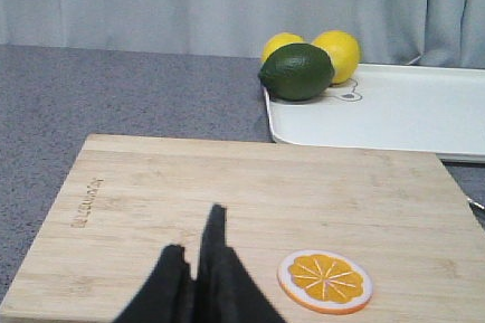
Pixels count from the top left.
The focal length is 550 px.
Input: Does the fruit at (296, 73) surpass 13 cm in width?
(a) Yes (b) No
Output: b
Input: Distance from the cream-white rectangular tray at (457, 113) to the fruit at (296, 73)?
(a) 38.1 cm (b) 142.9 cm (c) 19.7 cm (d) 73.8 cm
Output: c
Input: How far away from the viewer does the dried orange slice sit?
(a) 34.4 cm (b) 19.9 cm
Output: a
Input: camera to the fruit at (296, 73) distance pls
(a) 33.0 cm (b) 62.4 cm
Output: b
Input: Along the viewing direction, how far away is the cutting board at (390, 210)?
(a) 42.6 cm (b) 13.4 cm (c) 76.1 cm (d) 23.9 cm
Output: a
